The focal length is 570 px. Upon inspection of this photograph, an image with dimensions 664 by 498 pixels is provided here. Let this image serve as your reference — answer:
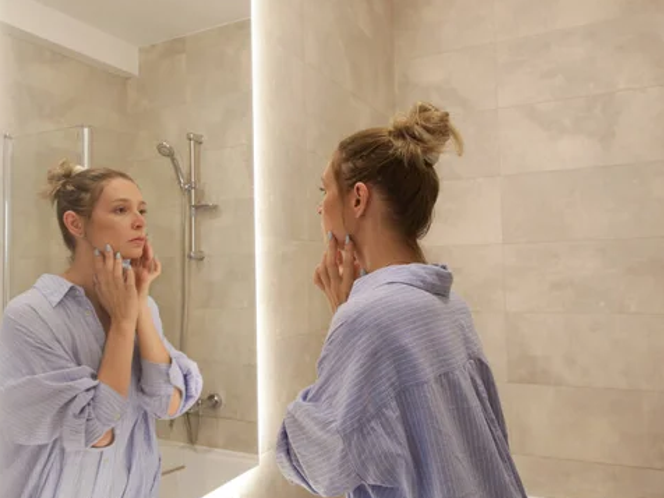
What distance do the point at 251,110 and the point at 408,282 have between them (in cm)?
78

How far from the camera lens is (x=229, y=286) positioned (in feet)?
4.64

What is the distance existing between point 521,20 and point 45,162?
75.5 inches

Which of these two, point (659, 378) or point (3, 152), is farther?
point (659, 378)

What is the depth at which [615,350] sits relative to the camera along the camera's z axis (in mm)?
2045

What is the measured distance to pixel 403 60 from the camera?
7.95 feet

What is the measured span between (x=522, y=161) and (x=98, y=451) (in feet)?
5.87

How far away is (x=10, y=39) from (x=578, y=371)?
2.00 meters

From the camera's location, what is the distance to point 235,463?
1409 millimetres

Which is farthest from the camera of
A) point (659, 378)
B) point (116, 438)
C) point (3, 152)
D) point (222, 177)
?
point (659, 378)

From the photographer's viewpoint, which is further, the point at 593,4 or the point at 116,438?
the point at 593,4

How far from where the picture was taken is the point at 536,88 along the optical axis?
2178mm

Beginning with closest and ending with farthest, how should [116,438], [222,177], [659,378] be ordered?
[116,438]
[222,177]
[659,378]

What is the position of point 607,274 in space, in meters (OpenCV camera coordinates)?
(0.98, 0.09, 2.06)

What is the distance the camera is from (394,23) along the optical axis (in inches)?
96.3

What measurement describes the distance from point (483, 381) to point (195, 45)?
3.21ft

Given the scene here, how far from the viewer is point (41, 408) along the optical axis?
88 centimetres

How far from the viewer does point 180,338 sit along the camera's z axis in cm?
123

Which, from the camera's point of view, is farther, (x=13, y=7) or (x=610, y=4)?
(x=610, y=4)

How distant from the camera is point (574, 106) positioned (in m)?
2.12

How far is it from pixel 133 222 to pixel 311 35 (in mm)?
987

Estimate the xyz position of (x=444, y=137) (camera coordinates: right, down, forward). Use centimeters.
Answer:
(21, -21, 106)

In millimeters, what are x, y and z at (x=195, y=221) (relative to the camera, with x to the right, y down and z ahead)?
(-310, -64, 1302)
